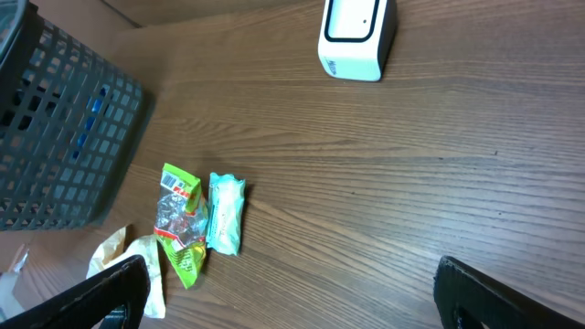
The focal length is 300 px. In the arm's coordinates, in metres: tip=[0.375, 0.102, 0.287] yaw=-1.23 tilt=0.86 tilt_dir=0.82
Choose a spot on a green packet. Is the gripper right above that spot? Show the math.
Green packet: pixel (181, 206)
Spot straight below the gripper: (410, 262)
Gap right in the image ≈ -0.327 m
Gap up in the image ≈ 0.082 m
Image right, in the arm's axes = (cos(yaw), sin(yaw)) = (cos(-1.23), sin(-1.23)) = (0.334, -0.942)
Image up, in the arm's axes = (-sin(yaw), cos(yaw)) = (0.942, 0.334)
Move = gap right × image right + gap up × image up = -0.327 × (0.334, -0.942) + 0.082 × (0.942, 0.334) = (-0.032, 0.335) m
New position = tip + move = (0.375, 0.102) + (-0.032, 0.335) = (0.343, 0.437) m
Length of the move = √((-0.032)² + 0.335²) = 0.337 m
Lined up (within 0.02 m)? 0.337 ≥ 0.02, so no
